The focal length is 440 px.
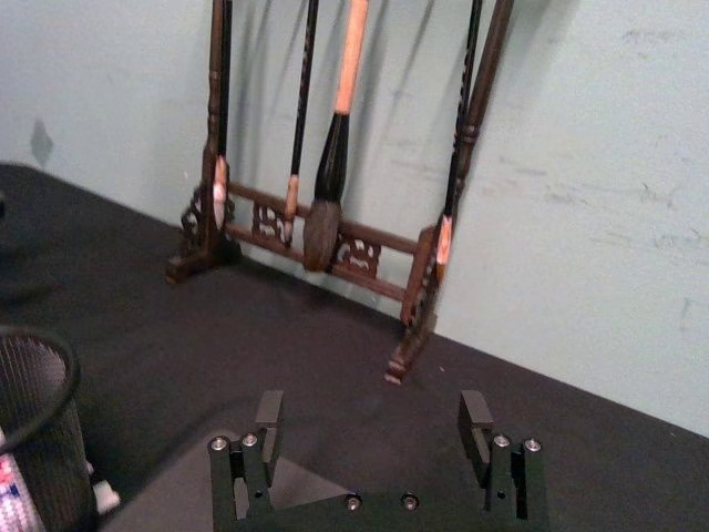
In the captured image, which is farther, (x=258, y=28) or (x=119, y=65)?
(x=119, y=65)

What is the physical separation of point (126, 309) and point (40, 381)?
20.0 cm

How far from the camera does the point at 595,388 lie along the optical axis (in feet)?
1.245

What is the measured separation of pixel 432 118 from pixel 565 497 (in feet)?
1.004

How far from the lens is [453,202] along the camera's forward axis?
334 millimetres

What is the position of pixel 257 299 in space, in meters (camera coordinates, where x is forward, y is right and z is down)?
(0.448, -0.097, 0.034)

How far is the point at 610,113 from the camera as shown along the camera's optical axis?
1.042 ft

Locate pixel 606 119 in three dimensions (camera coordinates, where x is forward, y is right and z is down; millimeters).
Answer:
(320, 188, -109)

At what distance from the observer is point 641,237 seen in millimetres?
331

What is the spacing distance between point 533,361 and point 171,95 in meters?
0.514

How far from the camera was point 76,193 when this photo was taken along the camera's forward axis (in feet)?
2.116

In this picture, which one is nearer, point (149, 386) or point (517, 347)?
point (149, 386)

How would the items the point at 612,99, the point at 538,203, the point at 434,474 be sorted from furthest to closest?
the point at 538,203
the point at 612,99
the point at 434,474

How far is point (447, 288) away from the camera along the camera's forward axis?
0.422 m

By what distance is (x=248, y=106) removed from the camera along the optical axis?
48.0cm

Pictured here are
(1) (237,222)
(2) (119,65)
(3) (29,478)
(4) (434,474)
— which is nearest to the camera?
(3) (29,478)

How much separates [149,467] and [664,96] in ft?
1.359

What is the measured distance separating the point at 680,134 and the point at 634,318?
143mm

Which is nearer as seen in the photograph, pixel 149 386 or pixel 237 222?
pixel 149 386

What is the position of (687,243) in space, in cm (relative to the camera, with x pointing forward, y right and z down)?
(31.7, 24.7, -1.7)

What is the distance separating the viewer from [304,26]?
16.65 inches

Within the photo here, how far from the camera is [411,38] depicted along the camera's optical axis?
373 mm

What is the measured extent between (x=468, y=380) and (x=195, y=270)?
30.1cm
